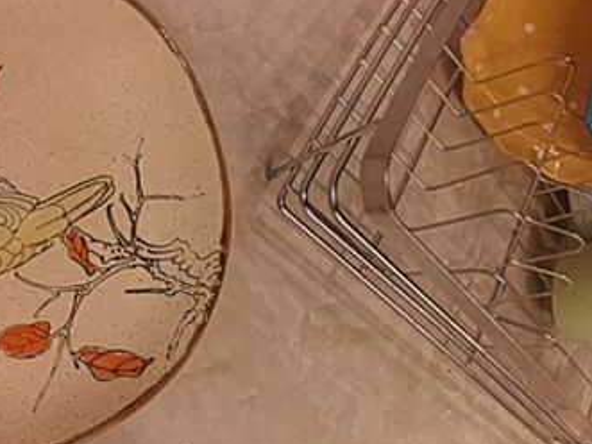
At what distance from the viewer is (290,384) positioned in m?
0.329

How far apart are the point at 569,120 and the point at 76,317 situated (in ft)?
1.018

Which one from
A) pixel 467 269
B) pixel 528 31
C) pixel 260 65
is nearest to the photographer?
pixel 260 65

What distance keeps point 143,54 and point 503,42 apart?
221 mm

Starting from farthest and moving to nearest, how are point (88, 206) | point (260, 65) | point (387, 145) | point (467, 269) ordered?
1. point (467, 269)
2. point (260, 65)
3. point (88, 206)
4. point (387, 145)

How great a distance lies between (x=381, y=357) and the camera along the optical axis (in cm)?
36.9

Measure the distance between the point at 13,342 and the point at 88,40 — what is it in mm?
127

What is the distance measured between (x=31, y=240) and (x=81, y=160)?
4.0cm

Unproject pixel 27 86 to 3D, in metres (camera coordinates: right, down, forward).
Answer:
(-0.112, -0.055, 0.242)

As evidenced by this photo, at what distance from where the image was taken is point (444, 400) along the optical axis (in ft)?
1.318

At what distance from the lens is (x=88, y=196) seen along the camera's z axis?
0.846 ft

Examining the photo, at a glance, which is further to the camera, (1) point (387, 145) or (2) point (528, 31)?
(2) point (528, 31)

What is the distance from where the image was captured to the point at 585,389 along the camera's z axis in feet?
1.705

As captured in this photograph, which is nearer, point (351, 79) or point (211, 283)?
point (211, 283)

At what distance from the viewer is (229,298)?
0.310 m

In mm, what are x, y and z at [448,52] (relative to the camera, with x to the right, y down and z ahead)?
(100, -115, 410)

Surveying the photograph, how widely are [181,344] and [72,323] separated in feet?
0.157

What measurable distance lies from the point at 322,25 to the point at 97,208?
0.172 metres

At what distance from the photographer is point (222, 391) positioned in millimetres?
304

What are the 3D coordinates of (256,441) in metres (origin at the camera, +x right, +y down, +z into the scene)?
(-0.022, 0.112, 0.313)

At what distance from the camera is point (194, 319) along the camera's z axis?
0.889ft

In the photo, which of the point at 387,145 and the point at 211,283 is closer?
the point at 387,145

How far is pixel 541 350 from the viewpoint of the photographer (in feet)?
1.559
